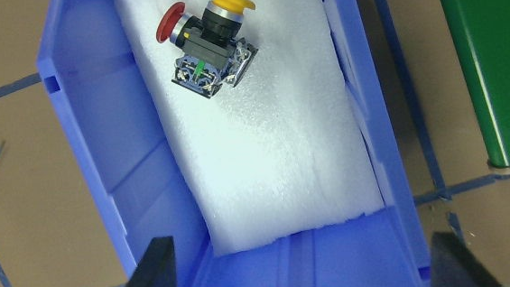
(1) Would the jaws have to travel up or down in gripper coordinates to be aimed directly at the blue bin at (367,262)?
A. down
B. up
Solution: A.
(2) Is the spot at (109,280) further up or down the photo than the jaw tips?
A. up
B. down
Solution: B.
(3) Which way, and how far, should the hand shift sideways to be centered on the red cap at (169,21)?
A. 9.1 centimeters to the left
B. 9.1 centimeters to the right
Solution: A.
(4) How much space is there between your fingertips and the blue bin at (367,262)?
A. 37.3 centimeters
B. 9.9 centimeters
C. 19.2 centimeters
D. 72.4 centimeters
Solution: C.
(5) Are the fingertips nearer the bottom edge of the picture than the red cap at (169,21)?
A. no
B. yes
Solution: B.
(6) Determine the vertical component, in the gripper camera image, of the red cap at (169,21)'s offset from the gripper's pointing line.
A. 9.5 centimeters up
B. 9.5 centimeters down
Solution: A.
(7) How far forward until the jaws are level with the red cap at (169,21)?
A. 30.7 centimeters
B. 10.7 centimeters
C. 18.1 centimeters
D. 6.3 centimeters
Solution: C.
